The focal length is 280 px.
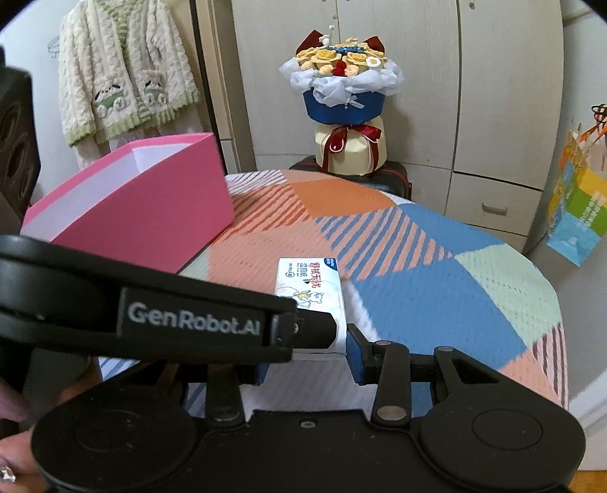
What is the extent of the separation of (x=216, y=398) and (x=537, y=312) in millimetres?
279

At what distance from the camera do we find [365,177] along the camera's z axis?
0.708 meters

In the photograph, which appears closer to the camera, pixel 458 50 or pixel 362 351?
pixel 362 351

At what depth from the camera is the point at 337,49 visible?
493 mm

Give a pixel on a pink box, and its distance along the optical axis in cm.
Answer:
(151, 212), 22.3 cm

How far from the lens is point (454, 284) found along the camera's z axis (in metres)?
0.234

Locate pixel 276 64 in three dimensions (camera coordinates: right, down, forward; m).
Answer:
(-0.098, -0.656, 0.736)

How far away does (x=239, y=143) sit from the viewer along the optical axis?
44.71 inches

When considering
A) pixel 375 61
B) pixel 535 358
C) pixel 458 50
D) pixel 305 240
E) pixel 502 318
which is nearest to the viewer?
pixel 535 358

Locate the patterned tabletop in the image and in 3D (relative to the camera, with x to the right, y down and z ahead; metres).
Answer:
(436, 288), at (0.114, 0.018, 0.232)

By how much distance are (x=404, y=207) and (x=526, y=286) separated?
0.616ft

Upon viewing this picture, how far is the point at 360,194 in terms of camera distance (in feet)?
1.264

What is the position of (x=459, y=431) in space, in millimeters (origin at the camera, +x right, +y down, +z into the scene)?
(32, 34, 45)

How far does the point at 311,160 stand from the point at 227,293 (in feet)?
2.789

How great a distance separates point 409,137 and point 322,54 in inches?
15.63

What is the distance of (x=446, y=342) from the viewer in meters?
0.190

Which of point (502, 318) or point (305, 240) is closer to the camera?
point (502, 318)

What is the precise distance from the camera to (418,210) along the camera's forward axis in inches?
13.63

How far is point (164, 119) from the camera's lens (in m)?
0.890
